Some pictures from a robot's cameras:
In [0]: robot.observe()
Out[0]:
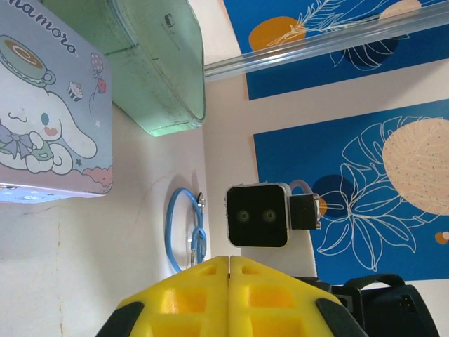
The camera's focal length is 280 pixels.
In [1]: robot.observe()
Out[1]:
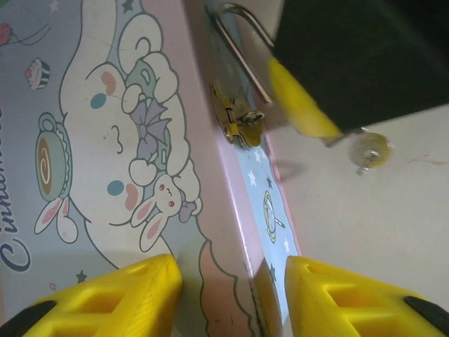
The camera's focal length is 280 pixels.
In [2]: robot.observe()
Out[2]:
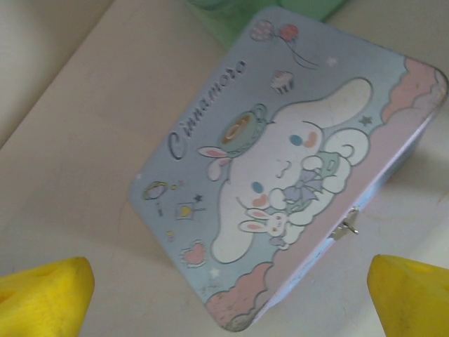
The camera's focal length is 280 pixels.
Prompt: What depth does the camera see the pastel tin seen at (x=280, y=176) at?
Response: 16cm

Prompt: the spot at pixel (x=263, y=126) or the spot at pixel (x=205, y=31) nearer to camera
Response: the spot at pixel (x=263, y=126)

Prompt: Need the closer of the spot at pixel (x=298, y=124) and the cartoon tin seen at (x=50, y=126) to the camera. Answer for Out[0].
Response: the cartoon tin seen at (x=50, y=126)

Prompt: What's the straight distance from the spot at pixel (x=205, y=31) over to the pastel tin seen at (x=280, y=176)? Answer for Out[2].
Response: 23cm

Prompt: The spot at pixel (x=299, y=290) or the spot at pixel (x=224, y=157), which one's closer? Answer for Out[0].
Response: the spot at pixel (x=299, y=290)

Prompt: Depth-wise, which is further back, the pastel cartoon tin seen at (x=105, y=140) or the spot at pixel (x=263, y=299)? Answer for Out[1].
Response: the pastel cartoon tin seen at (x=105, y=140)

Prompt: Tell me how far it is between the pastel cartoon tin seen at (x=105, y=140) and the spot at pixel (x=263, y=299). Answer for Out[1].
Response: 8cm

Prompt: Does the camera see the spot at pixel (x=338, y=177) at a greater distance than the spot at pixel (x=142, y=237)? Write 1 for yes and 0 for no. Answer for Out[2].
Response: 0

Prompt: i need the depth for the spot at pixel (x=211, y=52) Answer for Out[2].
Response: 31cm

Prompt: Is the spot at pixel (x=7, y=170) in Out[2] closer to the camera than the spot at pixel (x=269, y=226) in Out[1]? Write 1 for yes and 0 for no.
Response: 0

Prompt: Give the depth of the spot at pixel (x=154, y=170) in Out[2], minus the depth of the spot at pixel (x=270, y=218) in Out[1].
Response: 8cm

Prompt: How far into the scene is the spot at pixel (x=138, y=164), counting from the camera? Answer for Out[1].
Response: 10cm

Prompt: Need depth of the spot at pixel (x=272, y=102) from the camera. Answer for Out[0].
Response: 82cm

